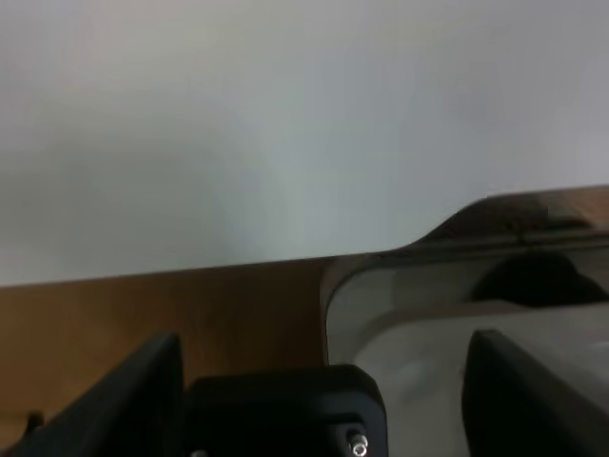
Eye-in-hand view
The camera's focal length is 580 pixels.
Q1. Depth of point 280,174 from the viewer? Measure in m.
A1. It's 0.287 m away.

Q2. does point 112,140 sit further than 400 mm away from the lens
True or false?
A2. false

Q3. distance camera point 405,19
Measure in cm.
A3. Approximately 27.4 cm.

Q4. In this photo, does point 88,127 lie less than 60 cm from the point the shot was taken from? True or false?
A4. true

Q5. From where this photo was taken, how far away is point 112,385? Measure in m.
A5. Close to 0.106 m.

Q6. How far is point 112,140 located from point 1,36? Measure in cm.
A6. Somewhere around 6.5 cm.

